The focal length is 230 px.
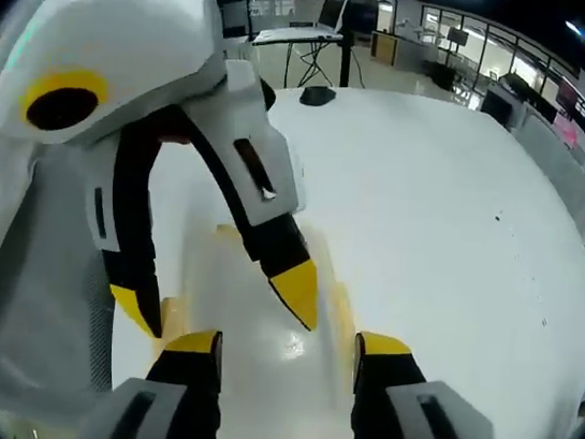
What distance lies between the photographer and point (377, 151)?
0.364 m

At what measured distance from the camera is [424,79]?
317.8 cm

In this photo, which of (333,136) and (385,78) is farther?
(385,78)

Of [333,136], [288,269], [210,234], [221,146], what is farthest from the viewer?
[333,136]

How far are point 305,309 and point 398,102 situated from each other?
0.627m

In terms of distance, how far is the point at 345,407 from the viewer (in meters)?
0.149

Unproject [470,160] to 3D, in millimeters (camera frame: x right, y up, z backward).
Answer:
(395, 131, -374)

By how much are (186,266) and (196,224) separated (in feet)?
0.196

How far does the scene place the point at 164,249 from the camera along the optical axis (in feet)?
0.815

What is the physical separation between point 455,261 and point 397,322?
12.3 cm

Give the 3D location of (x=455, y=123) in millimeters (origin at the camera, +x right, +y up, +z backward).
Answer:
(469, 273, -480)

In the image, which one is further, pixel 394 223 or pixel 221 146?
pixel 394 223

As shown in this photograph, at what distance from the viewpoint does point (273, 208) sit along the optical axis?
0.088 m

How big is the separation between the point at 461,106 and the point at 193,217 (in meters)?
0.925

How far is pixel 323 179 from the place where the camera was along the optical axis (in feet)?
1.045

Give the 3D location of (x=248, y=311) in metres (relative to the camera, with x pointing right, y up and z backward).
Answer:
(-0.043, -0.091, -0.207)

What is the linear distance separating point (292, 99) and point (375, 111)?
0.659 ft

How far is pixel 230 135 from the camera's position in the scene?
7.6cm

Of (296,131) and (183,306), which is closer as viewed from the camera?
(183,306)

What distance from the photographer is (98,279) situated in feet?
0.702

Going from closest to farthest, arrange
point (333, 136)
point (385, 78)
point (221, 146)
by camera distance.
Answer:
point (221, 146)
point (333, 136)
point (385, 78)

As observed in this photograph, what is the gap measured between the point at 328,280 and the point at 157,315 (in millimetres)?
168

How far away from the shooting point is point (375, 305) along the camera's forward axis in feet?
0.688
